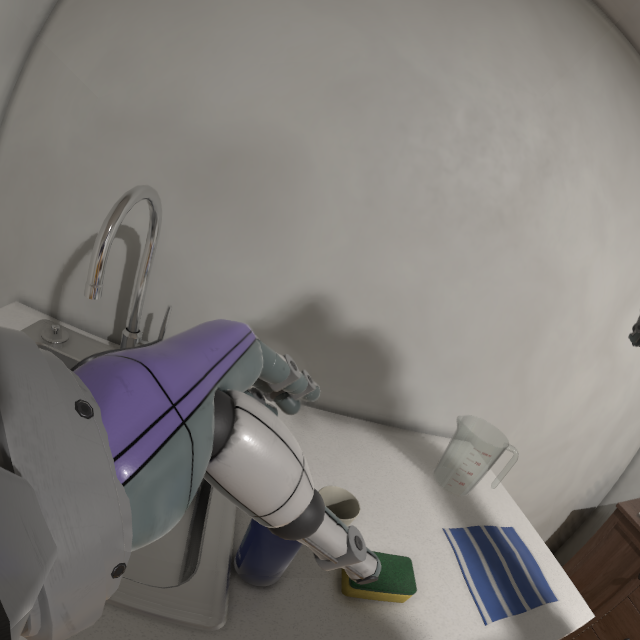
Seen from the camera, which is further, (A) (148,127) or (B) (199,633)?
(A) (148,127)

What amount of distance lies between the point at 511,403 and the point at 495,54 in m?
0.945

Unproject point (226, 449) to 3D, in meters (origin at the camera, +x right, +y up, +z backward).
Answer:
(-0.025, -0.034, -0.080)

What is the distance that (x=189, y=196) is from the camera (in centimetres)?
57.8

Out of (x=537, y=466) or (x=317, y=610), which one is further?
(x=537, y=466)

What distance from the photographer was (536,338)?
773 millimetres

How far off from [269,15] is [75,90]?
0.454m

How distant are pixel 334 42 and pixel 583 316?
0.990 m

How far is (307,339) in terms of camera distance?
0.696 meters

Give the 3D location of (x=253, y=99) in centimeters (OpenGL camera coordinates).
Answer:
(-12.9, 42.9, -53.2)

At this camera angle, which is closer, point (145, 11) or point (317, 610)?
point (317, 610)

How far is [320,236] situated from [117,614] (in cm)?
66.8

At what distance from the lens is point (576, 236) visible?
0.694 meters

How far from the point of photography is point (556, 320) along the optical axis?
76.5cm

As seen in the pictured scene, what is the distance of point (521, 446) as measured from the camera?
0.903m

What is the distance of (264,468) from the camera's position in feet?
0.275

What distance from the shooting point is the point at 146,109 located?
0.506 metres

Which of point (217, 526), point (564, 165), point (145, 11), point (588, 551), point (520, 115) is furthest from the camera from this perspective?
point (588, 551)

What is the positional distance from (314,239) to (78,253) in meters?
0.522

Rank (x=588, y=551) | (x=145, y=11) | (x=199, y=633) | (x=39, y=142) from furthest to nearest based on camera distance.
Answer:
(x=588, y=551)
(x=39, y=142)
(x=145, y=11)
(x=199, y=633)

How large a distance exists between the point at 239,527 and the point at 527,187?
0.894 m

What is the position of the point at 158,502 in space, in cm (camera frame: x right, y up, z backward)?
(-3.2, -3.7, -5.4)

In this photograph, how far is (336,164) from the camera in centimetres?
59.2
